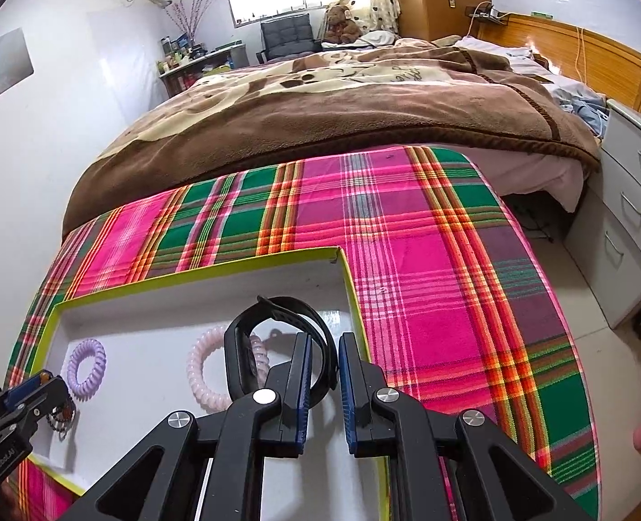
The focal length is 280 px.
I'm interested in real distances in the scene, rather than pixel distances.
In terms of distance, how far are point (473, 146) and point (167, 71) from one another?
2.636 meters

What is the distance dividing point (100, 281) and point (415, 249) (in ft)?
1.026

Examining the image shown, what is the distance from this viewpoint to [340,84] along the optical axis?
0.716 m

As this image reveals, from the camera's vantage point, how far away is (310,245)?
0.680 ft

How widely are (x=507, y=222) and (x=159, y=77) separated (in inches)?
109.57

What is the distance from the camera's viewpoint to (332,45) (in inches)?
71.36

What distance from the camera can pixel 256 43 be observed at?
79.34 inches

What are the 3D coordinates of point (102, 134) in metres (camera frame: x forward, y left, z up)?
(1.279, 1.436, 0.850)

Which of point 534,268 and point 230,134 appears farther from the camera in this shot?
point 230,134

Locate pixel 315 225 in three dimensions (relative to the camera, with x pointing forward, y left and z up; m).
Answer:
(0.221, 0.004, 0.028)

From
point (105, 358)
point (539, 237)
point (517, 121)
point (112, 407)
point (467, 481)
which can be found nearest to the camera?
point (467, 481)

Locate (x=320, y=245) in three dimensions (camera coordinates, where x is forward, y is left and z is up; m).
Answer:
(0.206, 0.000, 0.011)

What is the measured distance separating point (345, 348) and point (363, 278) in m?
0.079

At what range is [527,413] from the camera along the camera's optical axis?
0.099 meters

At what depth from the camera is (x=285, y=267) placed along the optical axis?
164 mm

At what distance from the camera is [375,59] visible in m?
0.946

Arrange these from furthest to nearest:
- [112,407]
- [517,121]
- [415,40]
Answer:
[415,40] → [517,121] → [112,407]

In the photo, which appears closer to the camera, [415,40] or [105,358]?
[105,358]

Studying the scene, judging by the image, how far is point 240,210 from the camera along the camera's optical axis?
0.828 ft

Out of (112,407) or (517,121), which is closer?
(112,407)

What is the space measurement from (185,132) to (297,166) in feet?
1.719

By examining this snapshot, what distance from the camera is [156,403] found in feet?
0.450

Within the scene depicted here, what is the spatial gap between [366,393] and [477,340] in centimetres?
9.3
